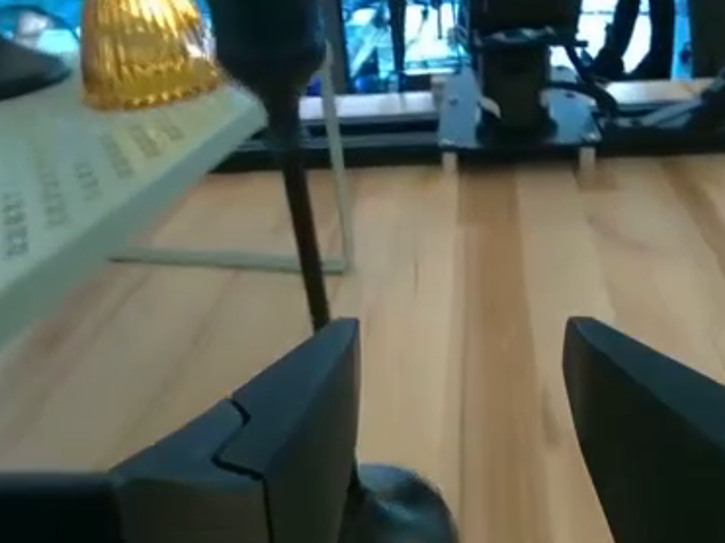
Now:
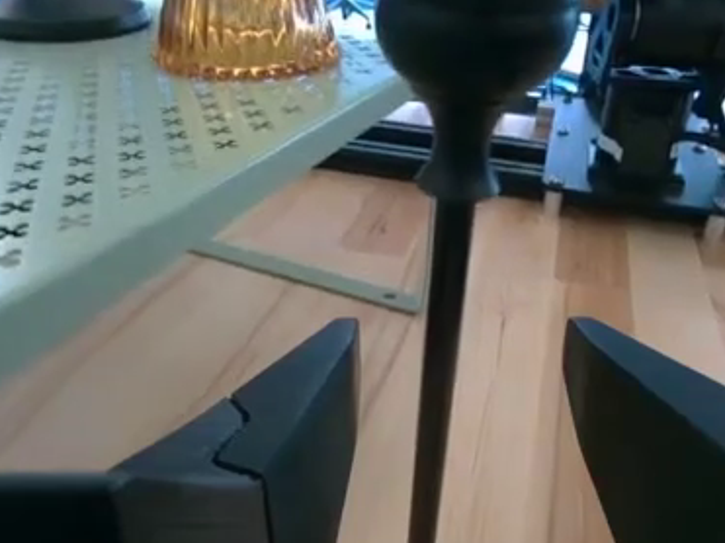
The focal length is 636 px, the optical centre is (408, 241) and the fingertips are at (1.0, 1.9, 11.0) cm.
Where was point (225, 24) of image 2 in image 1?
[134, 62]
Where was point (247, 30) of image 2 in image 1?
[152, 64]
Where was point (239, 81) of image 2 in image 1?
[154, 107]
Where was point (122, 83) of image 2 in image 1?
[60, 125]
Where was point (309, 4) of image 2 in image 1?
[198, 36]
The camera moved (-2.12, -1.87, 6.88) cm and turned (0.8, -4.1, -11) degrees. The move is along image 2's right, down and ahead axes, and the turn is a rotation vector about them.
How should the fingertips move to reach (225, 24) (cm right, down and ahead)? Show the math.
Match in image 1: (134, 62)
Lens distortion: small
Corrected for the turn = (134, 62) rotated by (-0.8, 4.1, 11) degrees = (224, 33)
Disparity in y = 33 - 24 = 9 px, too small to triangulate
Estimated depth ~ 22.1 cm
Right of the camera = (x - centre x) * depth / focal length = (225 - 408) * 22.1 / 636 = -6.4 cm
Down from the camera = (y - centre y) * depth / focal length = (24 - 241) * 22.1 / 636 = -7.5 cm
From the fingertips = (right, down, depth) - fingertips = (-6.4, -7.5, 22.1) - (1.0, 1.9, 11.0) = (-7.4, -9.4, 11.1) cm
Between the fingers? no
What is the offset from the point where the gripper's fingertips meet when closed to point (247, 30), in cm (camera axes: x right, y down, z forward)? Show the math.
Match in image 1: (152, 64)
Lens distortion: small
Corrected for the turn = (152, 64) rotated by (-0.8, 4.1, 11) degrees = (240, 38)
Disparity in y = 38 - 30 = 8 px, too small to triangulate
Estimated depth ~ 22.4 cm
Right of the camera = (x - centre x) * depth / focal length = (247 - 408) * 22.4 / 636 = -5.7 cm
Down from the camera = (y - centre y) * depth / focal length = (30 - 241) * 22.4 / 636 = -7.4 cm
From the fingertips = (right, down, depth) - fingertips = (-5.7, -7.4, 22.4) - (1.0, 1.9, 11.0) = (-6.7, -9.3, 11.4) cm
Between the fingers? no
